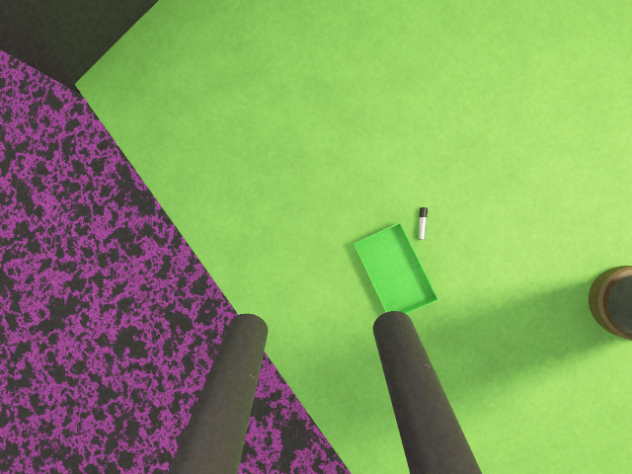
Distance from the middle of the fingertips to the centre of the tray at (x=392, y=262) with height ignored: 49 millimetres
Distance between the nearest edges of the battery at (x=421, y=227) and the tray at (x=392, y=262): 12 millimetres
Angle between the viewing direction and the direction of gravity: 11°
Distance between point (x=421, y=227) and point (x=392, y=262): 61 millimetres
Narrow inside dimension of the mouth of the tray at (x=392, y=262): 66 millimetres
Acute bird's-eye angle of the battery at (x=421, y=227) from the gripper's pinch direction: 83°
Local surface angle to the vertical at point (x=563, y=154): 90°
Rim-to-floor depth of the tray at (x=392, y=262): 18 millimetres
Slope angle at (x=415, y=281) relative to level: 0°
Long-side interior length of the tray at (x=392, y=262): 111 millimetres
